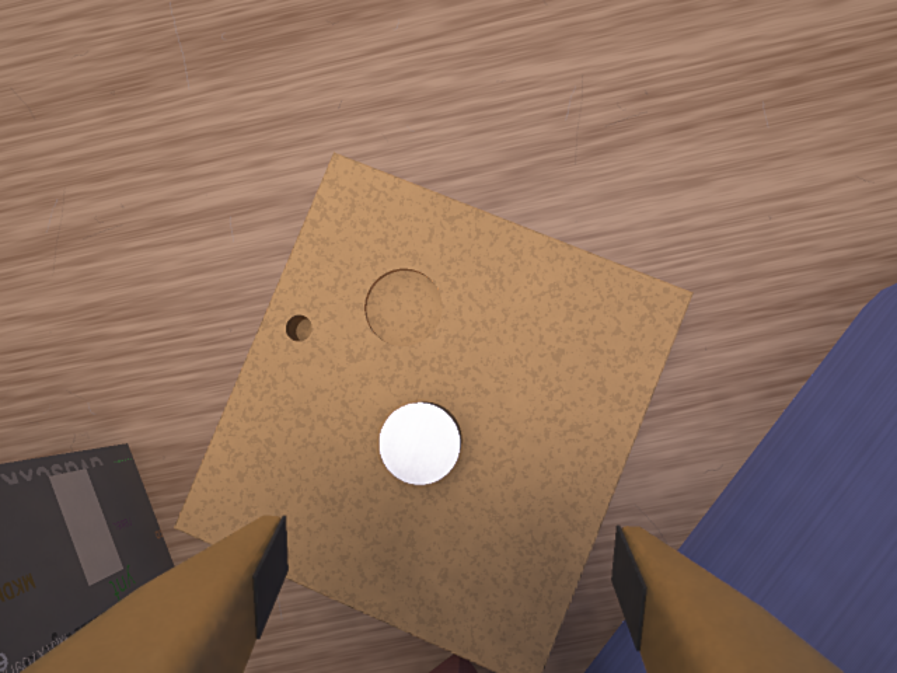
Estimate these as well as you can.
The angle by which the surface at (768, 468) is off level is 90 degrees.
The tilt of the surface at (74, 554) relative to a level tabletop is 90 degrees.
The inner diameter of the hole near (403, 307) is 2.1 cm.
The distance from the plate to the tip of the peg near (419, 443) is 1.4 cm.
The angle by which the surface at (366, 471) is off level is 0 degrees.
